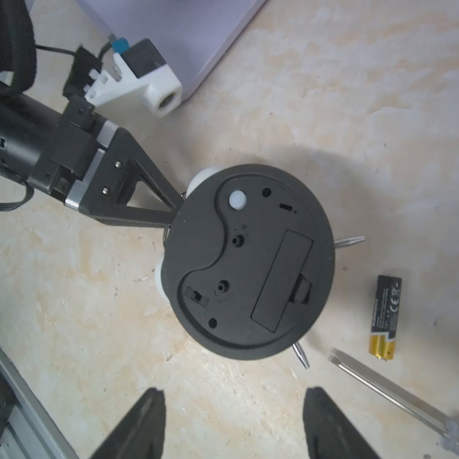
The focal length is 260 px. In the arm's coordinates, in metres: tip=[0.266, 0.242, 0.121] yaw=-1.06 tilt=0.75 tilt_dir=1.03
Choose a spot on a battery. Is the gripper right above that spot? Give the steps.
Battery: pixel (385, 318)
Where the gripper would land: (274, 357)
Error right in the image ≈ 0.057 m
Error up in the image ≈ 0.018 m
Image right, in the arm's axes = (cos(yaw), sin(yaw)) = (cos(-1.06), sin(-1.06)) = (0.489, -0.872)
Image up, in the arm's axes = (-sin(yaw), cos(yaw)) = (0.872, 0.489)
Move = error right × image right + error up × image up = 0.057 × (0.489, -0.872) + 0.018 × (0.872, 0.489) = (0.044, -0.041) m
Goal = tip + move = (0.266, 0.242) + (0.044, -0.041) = (0.310, 0.201) m
Length of the move = √(0.044² + (-0.041)²) = 0.060 m
Lined up (within 0.02 m)? 0.060 ≥ 0.02, so no
